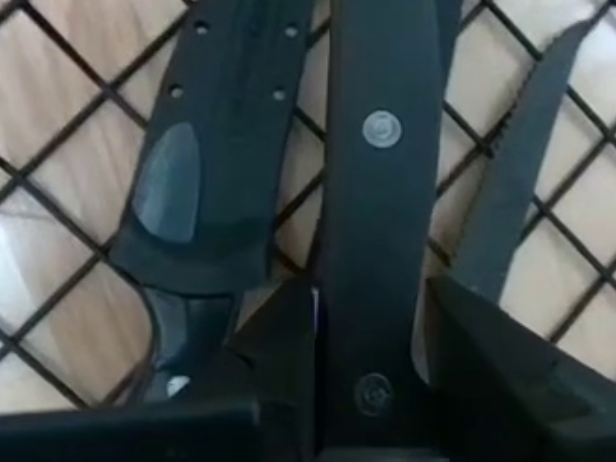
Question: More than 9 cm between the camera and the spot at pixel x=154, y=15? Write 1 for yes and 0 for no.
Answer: 1

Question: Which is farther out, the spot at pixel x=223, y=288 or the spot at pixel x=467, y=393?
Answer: The spot at pixel x=223, y=288

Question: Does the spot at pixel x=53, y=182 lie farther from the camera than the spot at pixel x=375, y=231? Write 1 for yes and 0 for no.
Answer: 1

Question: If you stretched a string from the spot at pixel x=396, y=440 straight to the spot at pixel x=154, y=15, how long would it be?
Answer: Approx. 12.0 cm

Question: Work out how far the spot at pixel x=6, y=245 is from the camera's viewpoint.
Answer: Approx. 15.2 cm

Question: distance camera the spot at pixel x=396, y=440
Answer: Approx. 8.9 cm

